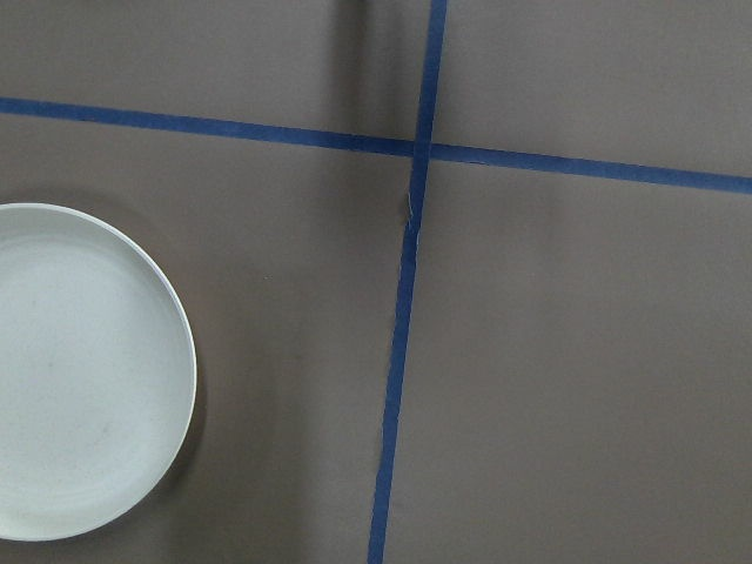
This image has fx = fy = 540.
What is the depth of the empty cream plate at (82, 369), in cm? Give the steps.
Physical size: about 18.7 cm
Opposite edges: (98, 220), (98, 528)
Size in pixels = 528 - 220 = 308 px
Depth = focal length * physical size / size in pixels = 540 * 18.7 / 308 = 32.8 cm
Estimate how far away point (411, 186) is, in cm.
34.3
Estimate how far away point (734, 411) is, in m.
0.345
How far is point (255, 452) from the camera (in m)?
0.350
